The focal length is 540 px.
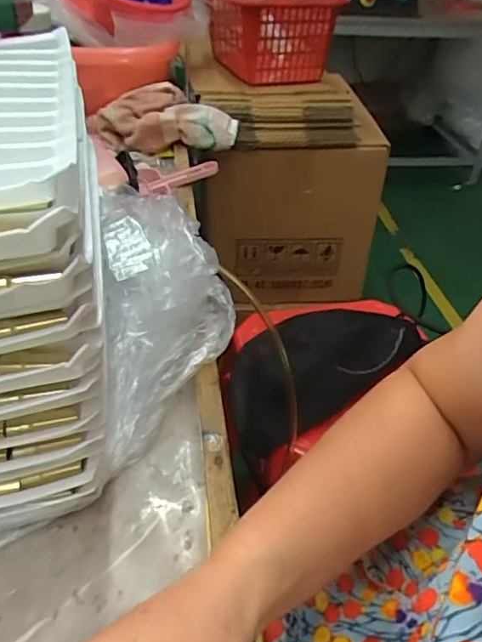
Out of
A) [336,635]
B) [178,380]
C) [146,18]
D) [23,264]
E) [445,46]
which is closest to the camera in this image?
[23,264]

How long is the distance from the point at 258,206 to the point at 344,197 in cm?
15.4

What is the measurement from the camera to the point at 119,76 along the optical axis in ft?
2.590

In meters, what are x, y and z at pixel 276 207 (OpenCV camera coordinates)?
(0.062, -0.196, 0.921)

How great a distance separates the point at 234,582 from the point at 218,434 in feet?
0.477

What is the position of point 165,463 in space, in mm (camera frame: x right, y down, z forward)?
(-57, 107, 409)

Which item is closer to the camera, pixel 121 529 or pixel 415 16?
pixel 121 529

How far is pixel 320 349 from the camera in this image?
2.184 feet

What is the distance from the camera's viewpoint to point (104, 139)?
820 mm

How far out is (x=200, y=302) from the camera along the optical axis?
47.1cm

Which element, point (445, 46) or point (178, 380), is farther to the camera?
point (445, 46)

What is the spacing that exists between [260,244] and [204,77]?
0.961 ft

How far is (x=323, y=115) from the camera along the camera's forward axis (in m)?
0.839

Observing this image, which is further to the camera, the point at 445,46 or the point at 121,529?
the point at 445,46

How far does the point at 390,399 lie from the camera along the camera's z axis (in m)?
0.359

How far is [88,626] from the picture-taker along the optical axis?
319 millimetres

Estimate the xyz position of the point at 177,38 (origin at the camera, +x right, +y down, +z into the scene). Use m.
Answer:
(-0.103, -0.456, 0.860)

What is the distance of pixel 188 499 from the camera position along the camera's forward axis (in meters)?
0.385

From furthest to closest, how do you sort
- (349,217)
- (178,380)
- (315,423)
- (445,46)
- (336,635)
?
(445,46)
(349,217)
(315,423)
(178,380)
(336,635)

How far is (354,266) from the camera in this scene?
1.030 meters

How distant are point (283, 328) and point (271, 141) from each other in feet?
1.043

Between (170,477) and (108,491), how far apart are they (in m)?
0.044

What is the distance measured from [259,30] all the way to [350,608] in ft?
2.656
